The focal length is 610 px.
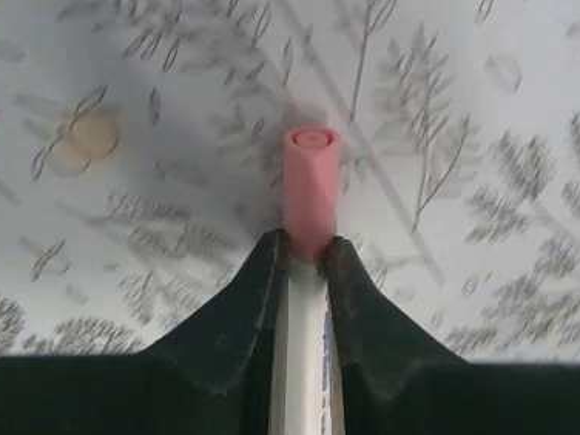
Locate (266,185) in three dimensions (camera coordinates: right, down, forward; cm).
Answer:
(-0.6, -0.8, 14.3)

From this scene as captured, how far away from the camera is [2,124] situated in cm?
12.2

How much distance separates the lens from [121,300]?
157 mm

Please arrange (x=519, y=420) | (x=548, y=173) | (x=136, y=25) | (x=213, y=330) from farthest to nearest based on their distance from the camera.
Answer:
(x=548, y=173) > (x=136, y=25) > (x=213, y=330) > (x=519, y=420)

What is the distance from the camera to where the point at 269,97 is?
12.9cm

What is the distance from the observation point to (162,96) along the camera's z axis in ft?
0.409

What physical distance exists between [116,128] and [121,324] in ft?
0.193

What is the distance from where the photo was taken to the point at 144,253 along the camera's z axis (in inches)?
5.87

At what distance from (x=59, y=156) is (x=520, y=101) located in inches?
4.17

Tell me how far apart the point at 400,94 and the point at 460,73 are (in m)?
0.015

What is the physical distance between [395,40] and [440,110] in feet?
0.072

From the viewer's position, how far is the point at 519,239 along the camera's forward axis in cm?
17.1

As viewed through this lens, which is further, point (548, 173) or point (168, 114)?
point (548, 173)

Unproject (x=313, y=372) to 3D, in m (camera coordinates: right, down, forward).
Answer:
(0.006, 0.041, 0.162)

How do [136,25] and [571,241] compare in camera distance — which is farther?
[571,241]

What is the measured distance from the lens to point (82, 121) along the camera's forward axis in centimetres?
12.5

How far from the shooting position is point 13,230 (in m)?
0.138

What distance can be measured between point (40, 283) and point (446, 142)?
104mm

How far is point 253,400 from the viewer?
7.1 centimetres

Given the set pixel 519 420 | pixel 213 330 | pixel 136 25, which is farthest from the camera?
pixel 136 25

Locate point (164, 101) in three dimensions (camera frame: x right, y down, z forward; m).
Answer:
(-0.026, -0.024, 0.125)

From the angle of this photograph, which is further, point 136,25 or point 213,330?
point 136,25

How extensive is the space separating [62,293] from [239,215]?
0.158 feet
